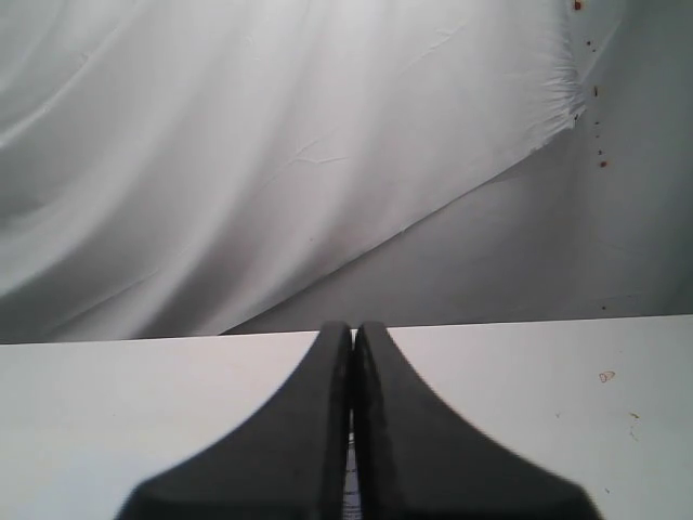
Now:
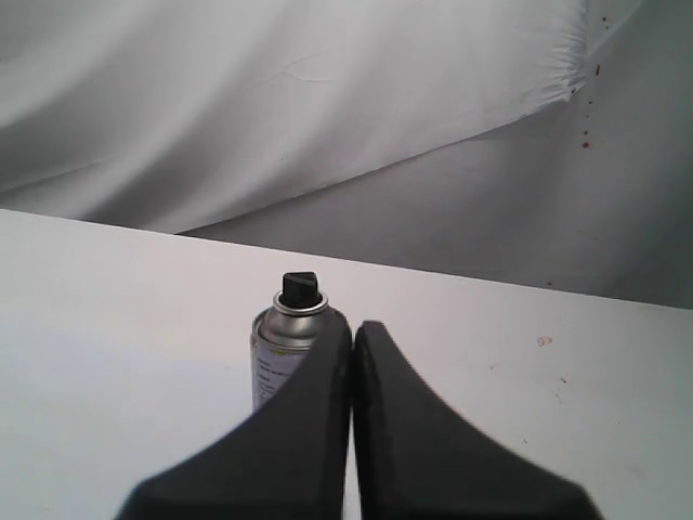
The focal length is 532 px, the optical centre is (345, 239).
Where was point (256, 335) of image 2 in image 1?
hidden
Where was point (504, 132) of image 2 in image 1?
[518, 169]
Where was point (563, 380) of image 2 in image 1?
[634, 416]
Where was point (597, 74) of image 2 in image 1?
[596, 95]
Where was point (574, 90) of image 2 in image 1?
[576, 116]
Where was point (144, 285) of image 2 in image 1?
[202, 394]
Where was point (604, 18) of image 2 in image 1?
[589, 43]
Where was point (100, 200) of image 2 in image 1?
[150, 316]
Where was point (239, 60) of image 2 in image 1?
[254, 158]
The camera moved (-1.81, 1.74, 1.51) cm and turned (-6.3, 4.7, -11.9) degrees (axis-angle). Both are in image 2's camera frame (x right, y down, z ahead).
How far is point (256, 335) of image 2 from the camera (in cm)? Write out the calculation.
In image 1: hidden, so can't triangulate
Depth: about 28.6 cm
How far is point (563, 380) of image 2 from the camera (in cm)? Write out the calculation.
In image 1: (634, 416)
Lens distortion: small
With the camera's turn undone = (634, 416) rotated by (6.3, -4.7, 11.9) degrees = (538, 395)
Parallax in x = 538 - 563 = -25 px
Pixels from centre = 538 - 345 = 193 px
Depth = (focal length * move right - pixels from centre * move ahead) / parallax = (532 * (-1.81) - 193 * 1.51) / (-25) = (-962.92 - 291.43) / (-25) = -1254.35 / (-25) = 50.2 cm
